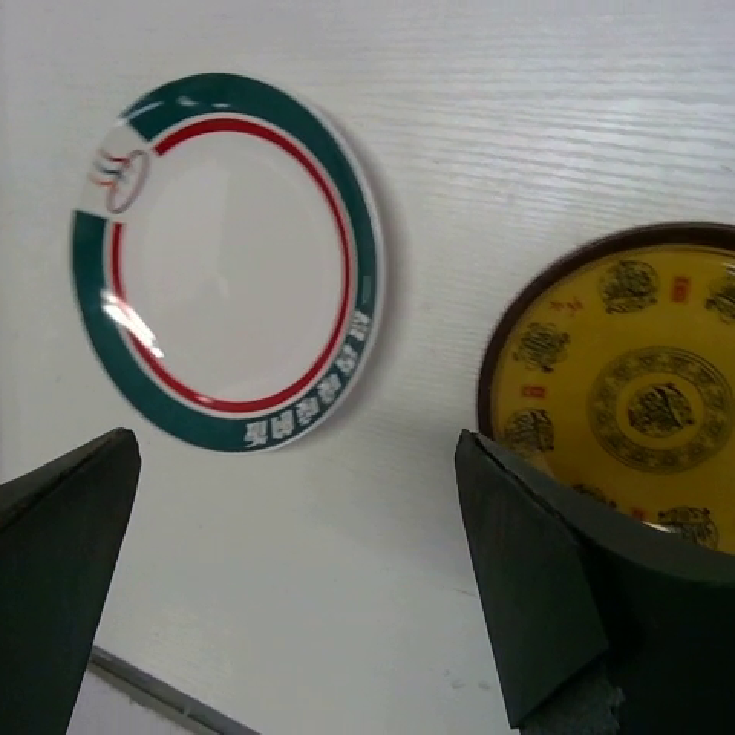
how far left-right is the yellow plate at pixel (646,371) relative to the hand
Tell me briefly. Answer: Should be 0.143 m to the right.
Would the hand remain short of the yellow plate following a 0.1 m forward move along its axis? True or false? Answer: False.
